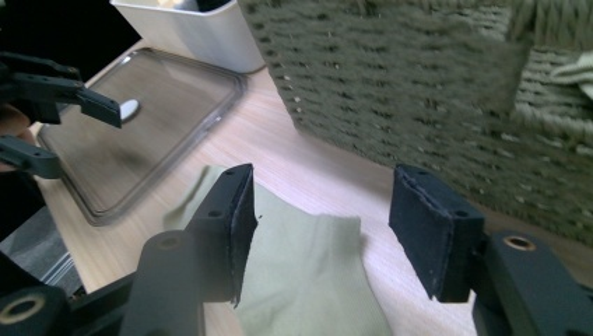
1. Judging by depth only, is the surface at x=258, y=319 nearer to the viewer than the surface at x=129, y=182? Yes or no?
yes
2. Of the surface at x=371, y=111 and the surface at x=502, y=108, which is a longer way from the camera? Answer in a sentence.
The surface at x=371, y=111 is deeper.
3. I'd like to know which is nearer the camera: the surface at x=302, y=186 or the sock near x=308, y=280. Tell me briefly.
The sock near x=308, y=280, by the look of it.
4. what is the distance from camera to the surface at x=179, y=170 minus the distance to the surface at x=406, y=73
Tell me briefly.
Looks like 14.2 centimeters.
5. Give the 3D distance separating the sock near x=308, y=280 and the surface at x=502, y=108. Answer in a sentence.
I'd say 13.1 centimeters.
